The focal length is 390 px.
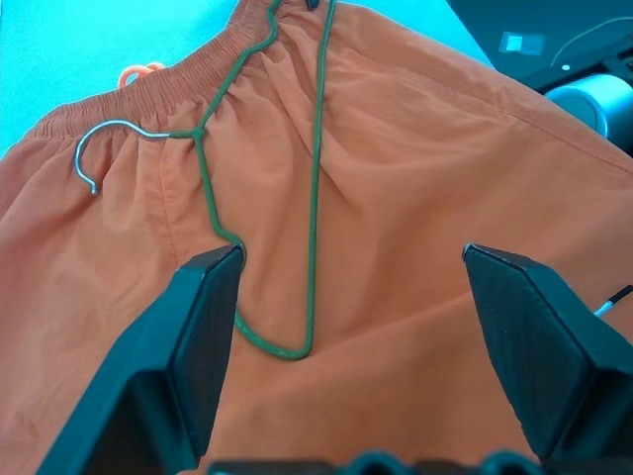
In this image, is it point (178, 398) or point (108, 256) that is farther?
point (108, 256)

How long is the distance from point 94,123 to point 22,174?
58 mm

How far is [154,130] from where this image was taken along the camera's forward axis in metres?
0.261

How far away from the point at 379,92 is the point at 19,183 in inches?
9.55

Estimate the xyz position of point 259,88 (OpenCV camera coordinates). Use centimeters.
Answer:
(-3.8, -10.2, 26.3)

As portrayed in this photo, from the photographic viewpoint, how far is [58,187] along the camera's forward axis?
0.827ft

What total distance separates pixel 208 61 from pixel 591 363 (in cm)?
27.8

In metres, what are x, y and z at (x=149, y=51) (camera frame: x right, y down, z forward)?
(-0.147, -0.166, 0.341)

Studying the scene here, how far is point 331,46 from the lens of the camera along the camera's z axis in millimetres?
267

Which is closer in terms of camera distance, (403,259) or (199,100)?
(403,259)

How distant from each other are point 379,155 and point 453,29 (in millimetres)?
126

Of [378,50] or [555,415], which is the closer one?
[555,415]

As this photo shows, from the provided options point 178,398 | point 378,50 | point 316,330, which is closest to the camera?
point 178,398

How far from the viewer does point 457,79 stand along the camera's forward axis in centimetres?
23.1

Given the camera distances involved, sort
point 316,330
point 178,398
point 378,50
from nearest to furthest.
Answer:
point 178,398 → point 316,330 → point 378,50

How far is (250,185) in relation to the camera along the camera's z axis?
230 millimetres

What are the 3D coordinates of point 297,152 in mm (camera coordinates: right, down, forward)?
(-12, -53, 237)

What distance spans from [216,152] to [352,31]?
0.423 feet

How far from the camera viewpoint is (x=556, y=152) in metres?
0.202

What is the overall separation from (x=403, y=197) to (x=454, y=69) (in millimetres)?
93

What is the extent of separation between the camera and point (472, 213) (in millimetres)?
196

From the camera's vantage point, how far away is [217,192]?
0.231 meters

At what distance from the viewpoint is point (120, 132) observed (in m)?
0.268
